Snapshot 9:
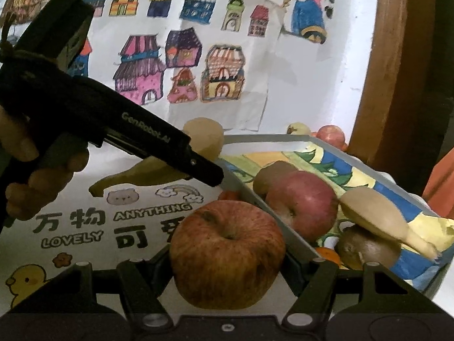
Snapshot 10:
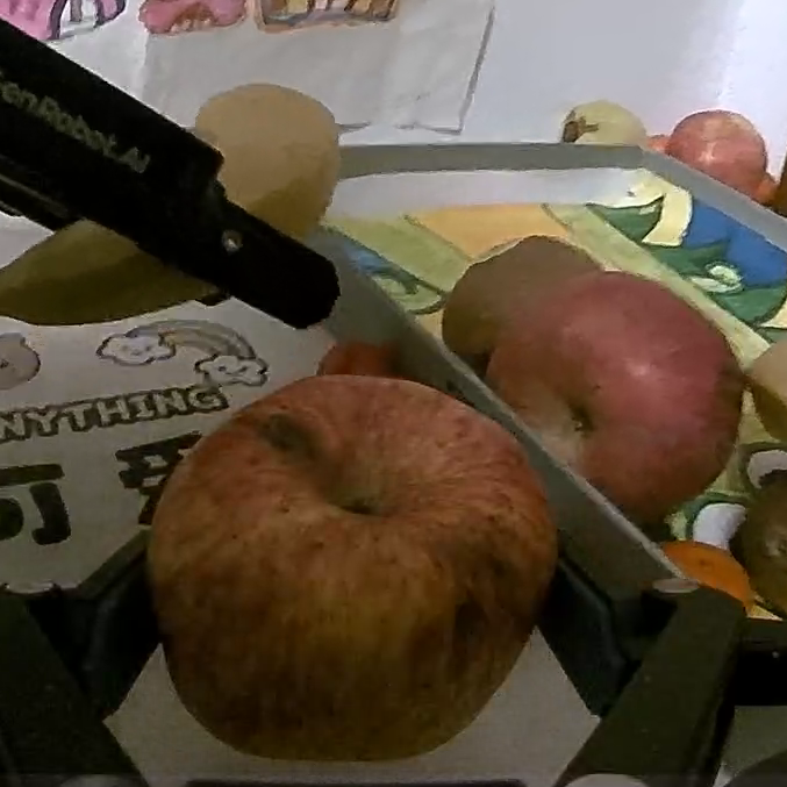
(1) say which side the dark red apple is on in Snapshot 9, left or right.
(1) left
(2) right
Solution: 2
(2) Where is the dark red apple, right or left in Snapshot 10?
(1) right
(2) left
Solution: 1
